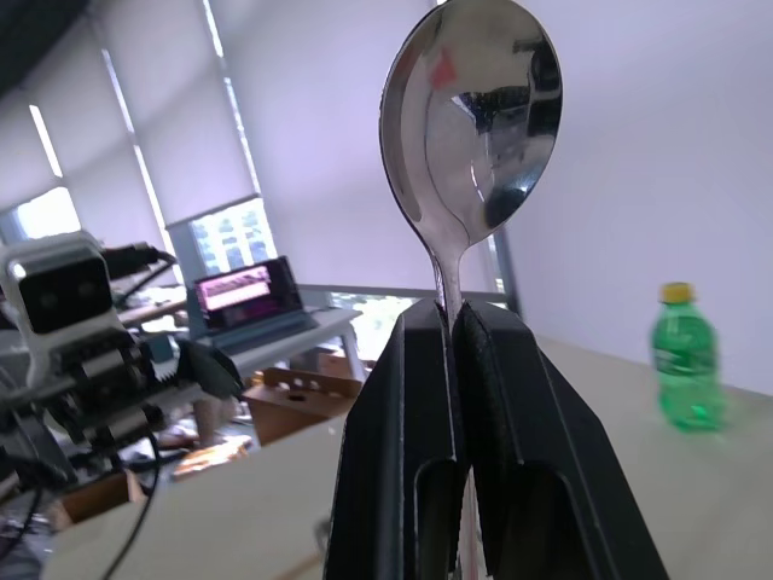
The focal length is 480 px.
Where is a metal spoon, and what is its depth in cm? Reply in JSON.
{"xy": [472, 121], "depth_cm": 10.4}
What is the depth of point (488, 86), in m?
0.10
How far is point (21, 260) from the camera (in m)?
0.23
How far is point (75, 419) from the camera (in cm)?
23.4
